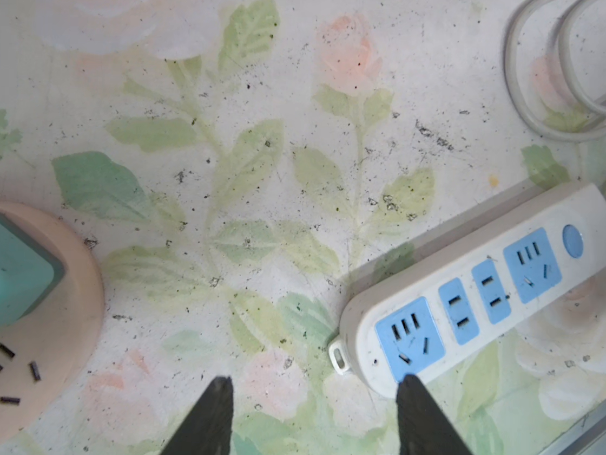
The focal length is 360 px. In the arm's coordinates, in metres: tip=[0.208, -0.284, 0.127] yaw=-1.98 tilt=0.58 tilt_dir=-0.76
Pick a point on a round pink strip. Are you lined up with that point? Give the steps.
Round pink strip: at (63, 283)
Where the gripper would land: (272, 302)
Gap right in the picture ~ -0.096 m
Gap up in the picture ~ 0.018 m
Picture right, in the arm's axes = (cos(yaw), sin(yaw)) = (cos(-1.98), sin(-1.98)) = (-0.398, -0.917)
Picture up, in the arm's axes = (-sin(yaw), cos(yaw)) = (0.917, -0.398)
Move = gap right * picture right + gap up * picture up = -0.096 * (-0.398, -0.917) + 0.018 * (0.917, -0.398) = (0.055, 0.081) m
Goal = tip + move = (0.208, -0.284) + (0.055, 0.081) = (0.263, -0.203) m
Distance to move = sqrt(0.055**2 + 0.081**2) = 0.098 m
Lined up (within 0.02 m)? 0.098 >= 0.02, so no
